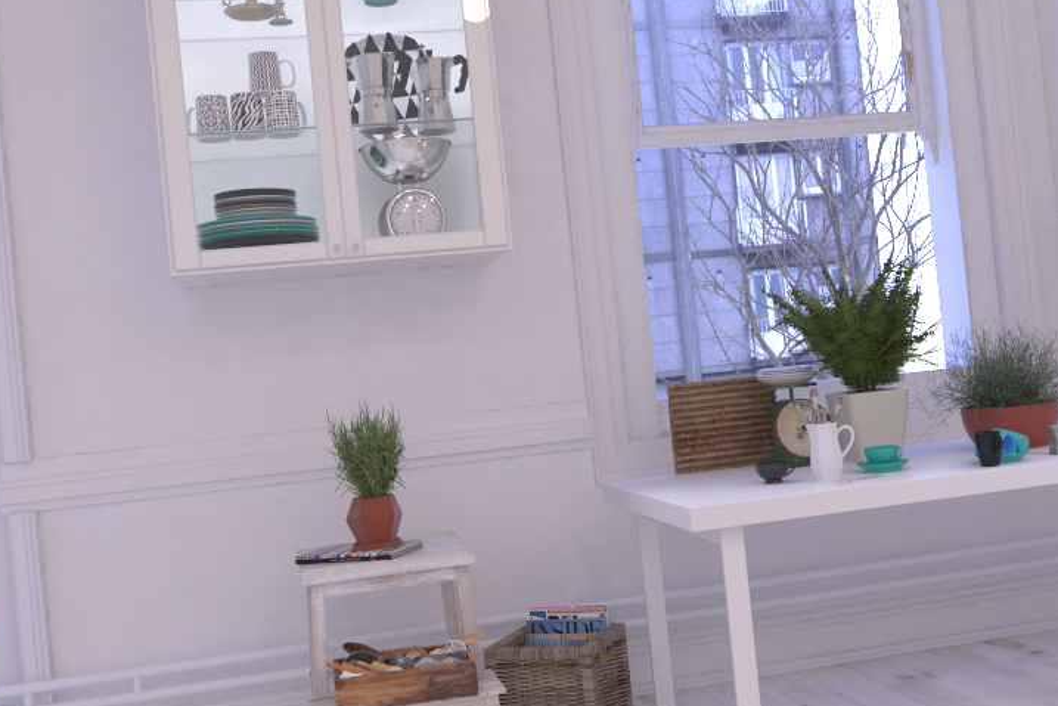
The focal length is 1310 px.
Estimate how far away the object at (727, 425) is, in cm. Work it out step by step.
Edges: (670, 425), (772, 425)
True size ≈ 27.1 cm
Size in pixels = 772 - 670 = 102 px
Depth = focal length · true size / size in pixels = 1310 · 27.1 / 102 = 348.0 cm
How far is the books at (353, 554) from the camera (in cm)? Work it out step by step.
Edges: (296, 555), (421, 548)
True size ≈ 29.7 cm
Size in pixels = √((421 - 296)² + (555 - 548)²) = 125 px
Depth = focal length · true size / size in pixels = 1310 · 29.7 / 125 = 311.3 cm
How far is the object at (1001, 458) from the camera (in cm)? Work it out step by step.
Edges: (980, 459), (1027, 456)
True size ≈ 10.8 cm
Size in pixels = √((1027 - 980)² + (459 - 456)²) = 47 px
Depth = focal length · true size / size in pixels = 1310 · 10.8 / 47 = 301.0 cm
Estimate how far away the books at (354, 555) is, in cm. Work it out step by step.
Edges: (296, 555), (420, 548)
True size ≈ 29.5 cm
Size in pixels = √((420 - 296)² + (555 - 548)²) = 124 px
Depth = focal length · true size / size in pixels = 1310 · 29.5 / 124 = 311.7 cm
